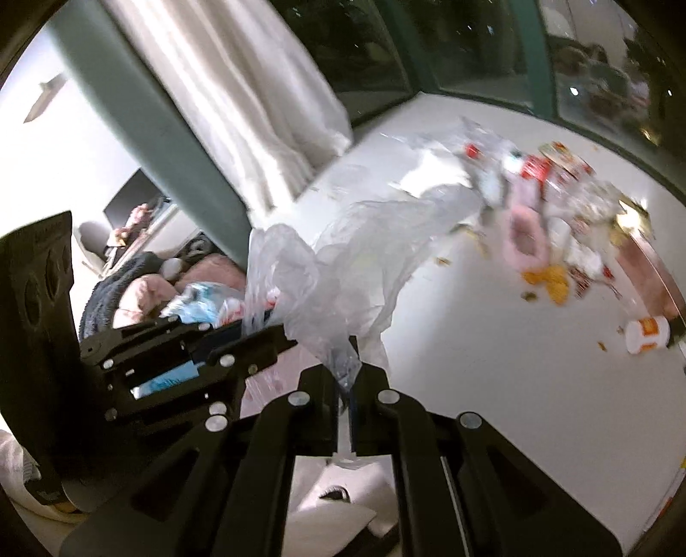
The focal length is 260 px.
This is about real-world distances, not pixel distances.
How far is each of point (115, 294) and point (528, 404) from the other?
0.84 m

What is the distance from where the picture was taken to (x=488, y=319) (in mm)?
290

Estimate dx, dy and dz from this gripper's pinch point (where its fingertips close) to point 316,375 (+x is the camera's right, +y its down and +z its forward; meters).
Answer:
(-0.010, -0.001, -0.033)

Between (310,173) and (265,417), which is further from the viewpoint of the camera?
(310,173)

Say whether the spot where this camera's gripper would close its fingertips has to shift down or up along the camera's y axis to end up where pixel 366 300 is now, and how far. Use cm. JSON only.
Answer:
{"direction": "up", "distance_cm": 2.8}

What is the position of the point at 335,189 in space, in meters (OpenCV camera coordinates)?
(-0.011, -0.226, 0.596)

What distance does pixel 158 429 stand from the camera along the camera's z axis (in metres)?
0.07

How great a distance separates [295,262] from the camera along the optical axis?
0.435ft

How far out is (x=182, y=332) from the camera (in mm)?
125

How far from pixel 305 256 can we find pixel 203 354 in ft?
0.25

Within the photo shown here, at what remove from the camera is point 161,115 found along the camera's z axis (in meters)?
0.43

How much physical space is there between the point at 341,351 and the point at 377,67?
97.8 centimetres

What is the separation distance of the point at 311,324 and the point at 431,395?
221 millimetres

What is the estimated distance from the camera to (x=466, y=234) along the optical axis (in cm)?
37.3

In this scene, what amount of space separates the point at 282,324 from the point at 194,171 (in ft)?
2.09

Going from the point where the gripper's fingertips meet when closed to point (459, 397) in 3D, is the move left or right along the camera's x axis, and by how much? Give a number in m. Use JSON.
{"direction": "right", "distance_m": 0.135}

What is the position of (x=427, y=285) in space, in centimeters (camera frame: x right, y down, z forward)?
(12.3, 0.2, 35.5)

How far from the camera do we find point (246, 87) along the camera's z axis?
42.4 centimetres

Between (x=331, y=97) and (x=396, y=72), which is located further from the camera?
(x=396, y=72)

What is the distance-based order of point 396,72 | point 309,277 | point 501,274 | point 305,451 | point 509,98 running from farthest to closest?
point 396,72, point 509,98, point 501,274, point 309,277, point 305,451

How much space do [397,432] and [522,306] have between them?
0.30 meters

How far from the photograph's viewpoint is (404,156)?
1.849ft

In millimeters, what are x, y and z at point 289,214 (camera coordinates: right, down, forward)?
(-123, -168, 614)

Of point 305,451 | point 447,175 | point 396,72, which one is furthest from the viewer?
point 396,72

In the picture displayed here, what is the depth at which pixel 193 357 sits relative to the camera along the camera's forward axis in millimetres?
122

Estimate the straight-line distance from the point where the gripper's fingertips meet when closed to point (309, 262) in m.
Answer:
0.05

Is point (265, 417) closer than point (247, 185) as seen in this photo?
Yes
